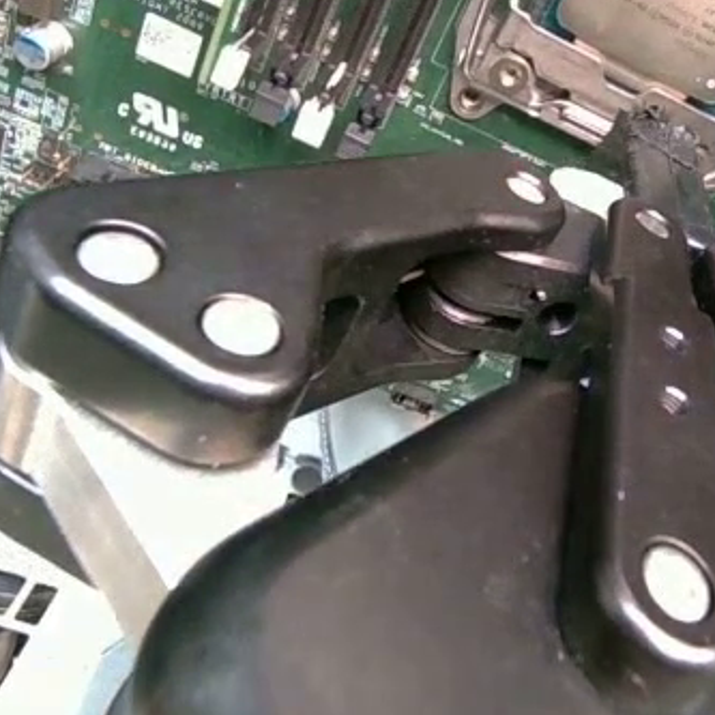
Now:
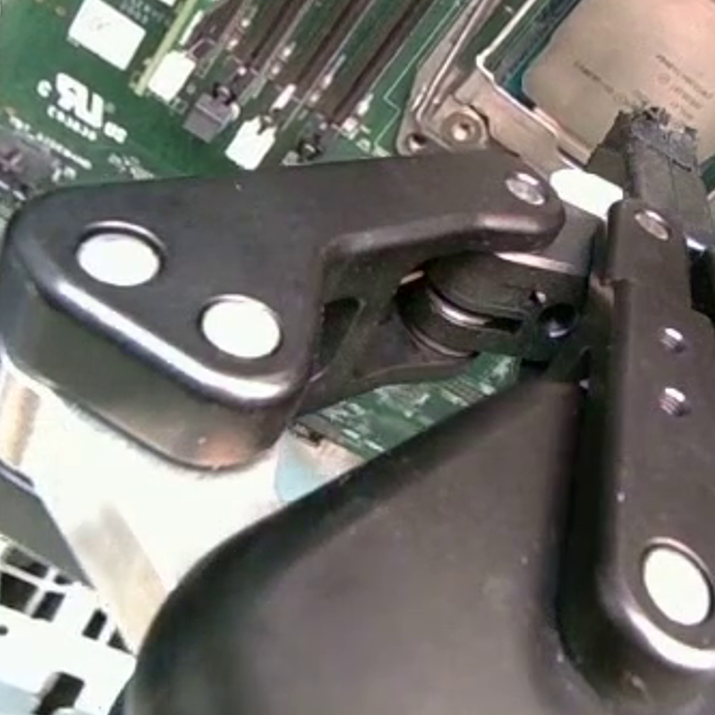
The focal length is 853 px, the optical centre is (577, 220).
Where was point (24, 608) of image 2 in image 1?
hidden
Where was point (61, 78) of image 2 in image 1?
[136, 97]
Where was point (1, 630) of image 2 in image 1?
hidden
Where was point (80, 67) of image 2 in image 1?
[151, 83]
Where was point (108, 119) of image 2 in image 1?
[184, 128]
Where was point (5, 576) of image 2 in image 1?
hidden
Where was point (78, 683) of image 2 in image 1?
hidden
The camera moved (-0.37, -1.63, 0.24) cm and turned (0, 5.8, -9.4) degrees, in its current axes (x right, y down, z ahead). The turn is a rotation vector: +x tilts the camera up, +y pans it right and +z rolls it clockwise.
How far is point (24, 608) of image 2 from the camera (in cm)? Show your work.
Same point in image 1: hidden, so can't triangulate
Depth by eye ≈ 18.7 cm
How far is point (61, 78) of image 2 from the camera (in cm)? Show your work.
Same point in image 1: (136, 97)
Lens distortion: small
Without the rotation = (136, 97) rotated by (0, -5.8, 9.4) degrees = (49, 8)
Disparity in y = 8 - 78 = -70 px
Pixels from centre = 8 - 220 = -212 px
Depth = (focal length × move down - pixels from centre × move ahead) / disparity = (853 × (-1.63) - (-212) × 0.24) / (-70) = (-1390.39 - (-50.88)) / (-70) = -1339.51 / (-70) = 19.1 cm
